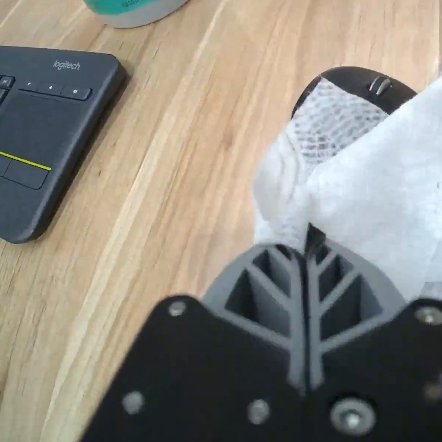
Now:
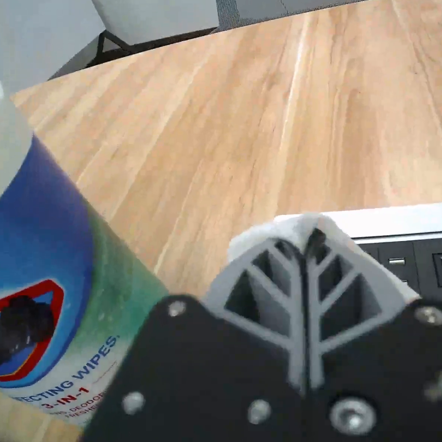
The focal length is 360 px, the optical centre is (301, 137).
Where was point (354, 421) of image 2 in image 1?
on the gripper
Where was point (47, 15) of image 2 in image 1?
out of view
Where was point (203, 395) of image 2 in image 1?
on the gripper
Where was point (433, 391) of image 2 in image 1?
on the gripper
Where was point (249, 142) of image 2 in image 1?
out of view
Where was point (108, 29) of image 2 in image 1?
out of view
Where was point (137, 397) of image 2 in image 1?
on the gripper
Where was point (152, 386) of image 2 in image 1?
on the gripper
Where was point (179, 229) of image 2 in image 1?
out of view
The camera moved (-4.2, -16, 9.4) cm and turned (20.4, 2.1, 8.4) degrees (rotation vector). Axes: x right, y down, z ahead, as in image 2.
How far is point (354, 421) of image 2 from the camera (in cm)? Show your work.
Match in image 1: it moves with the camera, so can't triangulate
Depth by eye ≈ 4.8 cm
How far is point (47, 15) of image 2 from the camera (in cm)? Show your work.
Match in image 1: out of view, so can't triangulate
Depth by eye ≈ 195.3 cm
